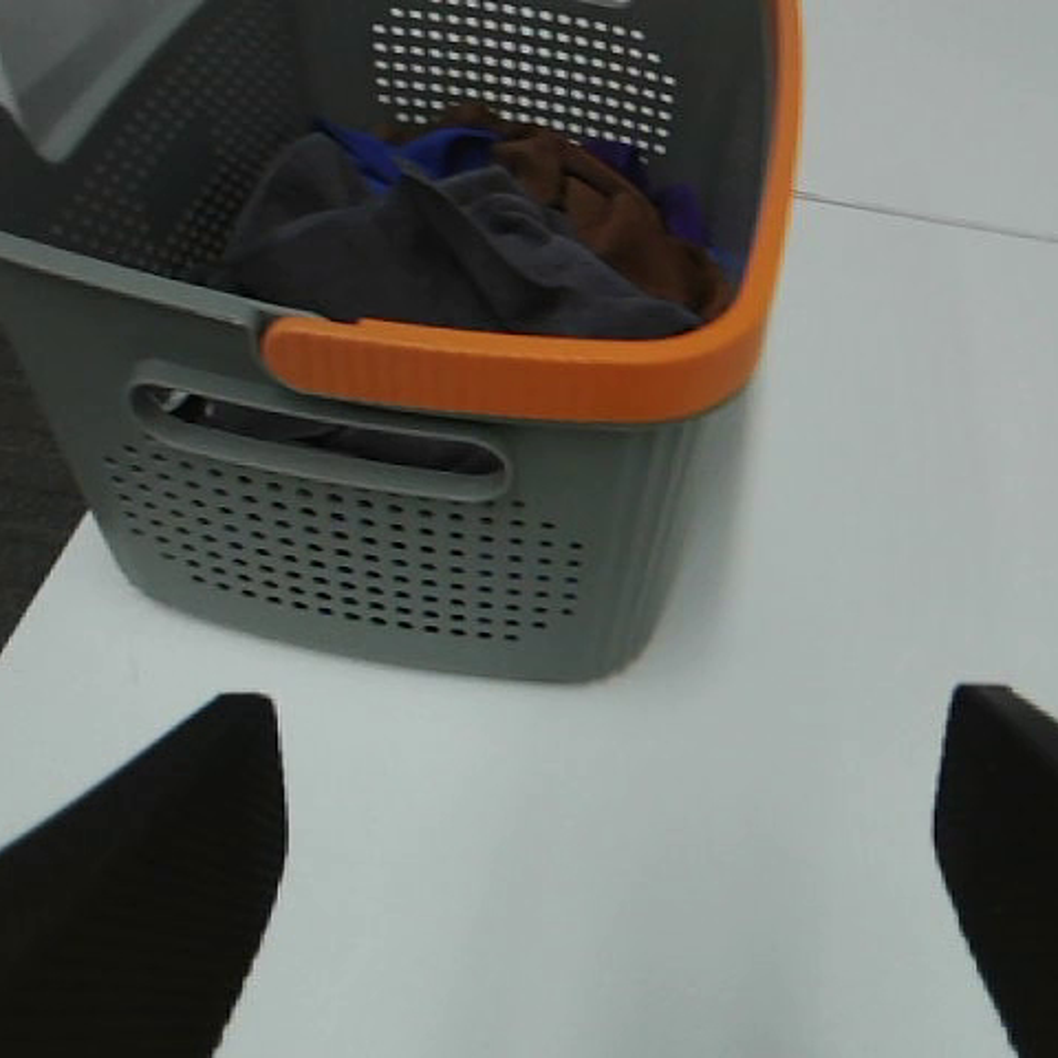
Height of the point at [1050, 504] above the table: 0.0cm
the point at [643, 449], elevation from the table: 15.3cm
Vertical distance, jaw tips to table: 28.4cm
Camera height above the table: 39.5cm
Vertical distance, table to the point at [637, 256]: 8.9cm
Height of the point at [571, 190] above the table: 7.3cm
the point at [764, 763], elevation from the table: 0.0cm
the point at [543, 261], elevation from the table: 9.5cm
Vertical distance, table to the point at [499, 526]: 10.9cm
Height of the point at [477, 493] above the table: 13.1cm
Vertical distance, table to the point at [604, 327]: 9.7cm
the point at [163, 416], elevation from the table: 13.3cm
